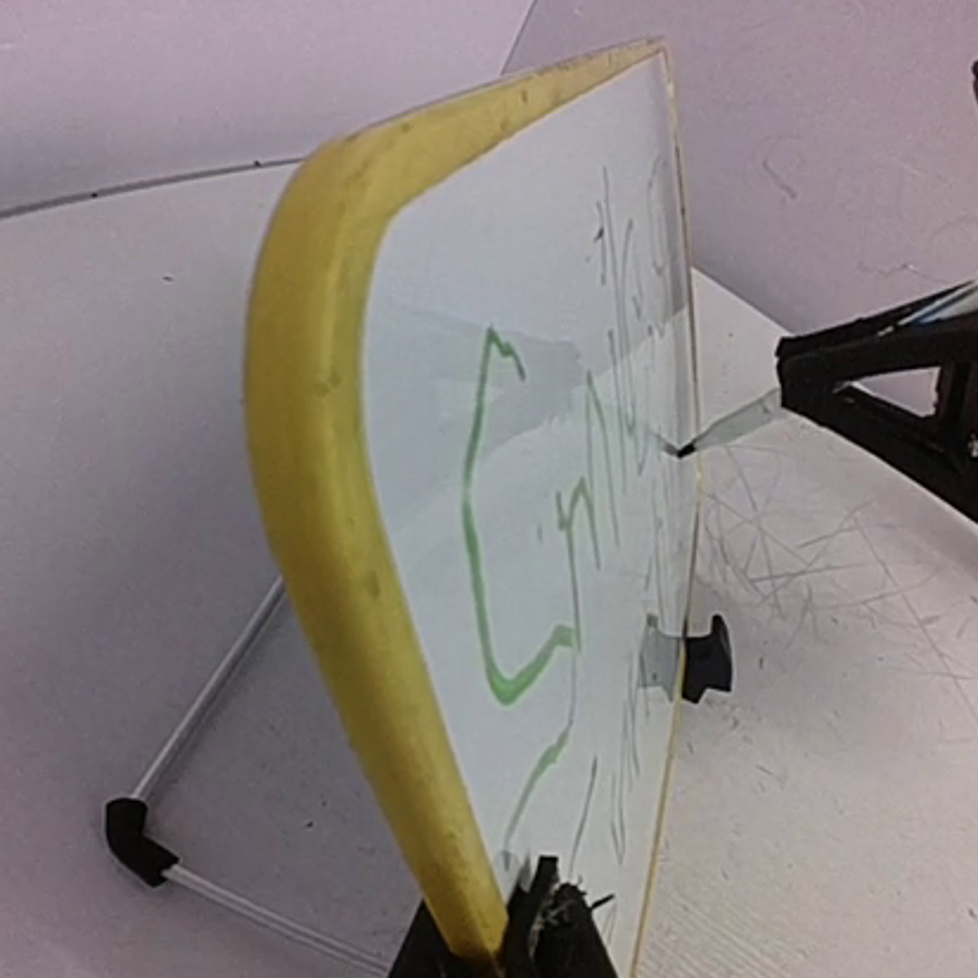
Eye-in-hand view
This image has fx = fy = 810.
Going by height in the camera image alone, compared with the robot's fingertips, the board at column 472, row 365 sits higher.
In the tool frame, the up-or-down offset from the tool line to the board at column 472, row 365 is 6.6 centimetres up.
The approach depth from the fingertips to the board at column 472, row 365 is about 1.3 centimetres.
